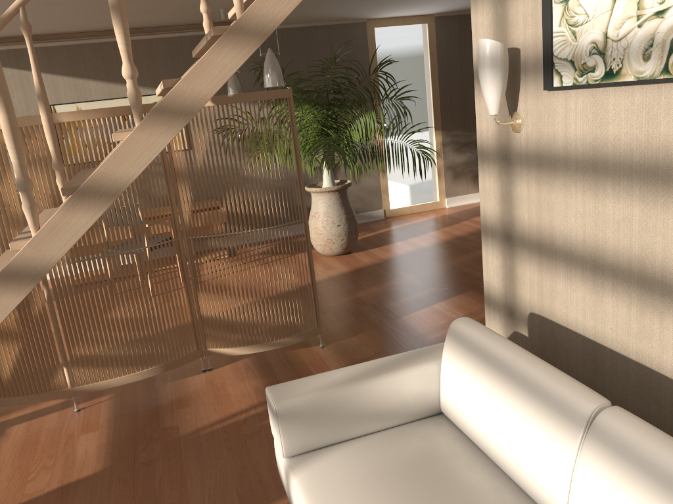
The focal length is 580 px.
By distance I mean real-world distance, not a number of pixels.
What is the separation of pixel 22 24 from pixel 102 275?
4.27 ft

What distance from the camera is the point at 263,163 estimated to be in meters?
6.82

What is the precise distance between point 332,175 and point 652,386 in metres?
4.34

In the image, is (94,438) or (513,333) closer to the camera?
(513,333)

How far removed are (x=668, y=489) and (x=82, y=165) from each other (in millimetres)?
2899

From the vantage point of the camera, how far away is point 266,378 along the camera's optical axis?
3456mm

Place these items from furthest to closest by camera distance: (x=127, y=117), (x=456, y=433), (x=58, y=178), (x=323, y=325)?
(x=323, y=325) → (x=127, y=117) → (x=58, y=178) → (x=456, y=433)

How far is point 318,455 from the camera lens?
200 centimetres

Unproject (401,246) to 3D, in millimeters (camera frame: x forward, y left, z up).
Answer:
(6036, -677, 58)

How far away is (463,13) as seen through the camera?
7182 millimetres

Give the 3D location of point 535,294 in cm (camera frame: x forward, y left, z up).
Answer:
(233, -79, -17)

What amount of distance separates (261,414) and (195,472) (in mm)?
517

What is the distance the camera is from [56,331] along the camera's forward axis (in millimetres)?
3189

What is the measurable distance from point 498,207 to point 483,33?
2.31 feet

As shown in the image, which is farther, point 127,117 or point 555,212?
point 127,117

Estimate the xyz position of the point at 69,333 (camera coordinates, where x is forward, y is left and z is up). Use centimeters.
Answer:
(322, 147, -45)

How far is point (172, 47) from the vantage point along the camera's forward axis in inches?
246

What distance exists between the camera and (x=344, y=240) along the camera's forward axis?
228 inches

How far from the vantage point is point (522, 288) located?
2.40 metres

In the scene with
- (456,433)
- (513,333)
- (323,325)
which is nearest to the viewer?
(456,433)

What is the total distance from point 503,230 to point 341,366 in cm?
147

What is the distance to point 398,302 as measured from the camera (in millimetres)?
4462
